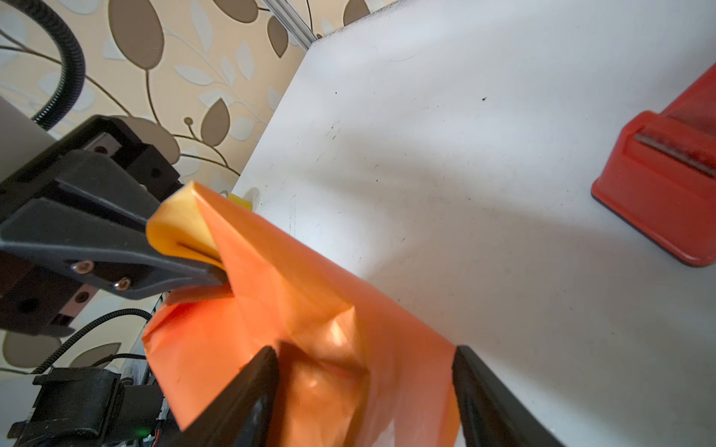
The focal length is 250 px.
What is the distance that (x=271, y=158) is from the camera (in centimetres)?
53.5

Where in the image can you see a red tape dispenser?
(666, 181)

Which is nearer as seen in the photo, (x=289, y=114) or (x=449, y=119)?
(x=449, y=119)

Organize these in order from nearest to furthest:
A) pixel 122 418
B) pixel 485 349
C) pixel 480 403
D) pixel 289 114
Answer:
pixel 480 403, pixel 485 349, pixel 122 418, pixel 289 114

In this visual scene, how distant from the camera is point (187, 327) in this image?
138 mm

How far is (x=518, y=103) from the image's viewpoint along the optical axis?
224 mm

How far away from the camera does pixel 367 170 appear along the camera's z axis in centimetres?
31.9

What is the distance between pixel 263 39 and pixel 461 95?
617 millimetres

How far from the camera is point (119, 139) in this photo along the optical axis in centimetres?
16.0

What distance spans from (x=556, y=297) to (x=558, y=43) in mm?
212

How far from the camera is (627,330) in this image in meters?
0.132

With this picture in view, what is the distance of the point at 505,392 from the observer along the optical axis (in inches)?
2.64

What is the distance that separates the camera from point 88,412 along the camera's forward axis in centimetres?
31.6

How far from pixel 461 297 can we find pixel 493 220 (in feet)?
0.202

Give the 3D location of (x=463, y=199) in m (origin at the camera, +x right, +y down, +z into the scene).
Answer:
(0.086, -0.015, 0.220)

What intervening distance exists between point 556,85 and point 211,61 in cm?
69.1

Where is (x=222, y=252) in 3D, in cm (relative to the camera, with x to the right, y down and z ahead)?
(-5.5, 1.3, 9.6)

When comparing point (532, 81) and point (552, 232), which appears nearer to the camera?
point (552, 232)
